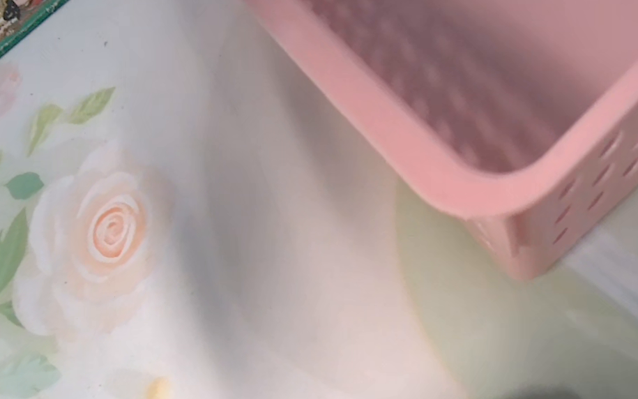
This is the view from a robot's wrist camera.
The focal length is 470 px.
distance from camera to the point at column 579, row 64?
17.8 cm
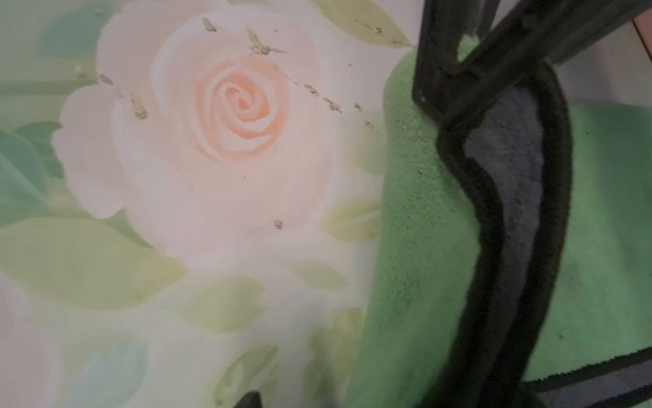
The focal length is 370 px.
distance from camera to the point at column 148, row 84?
16.3 cm
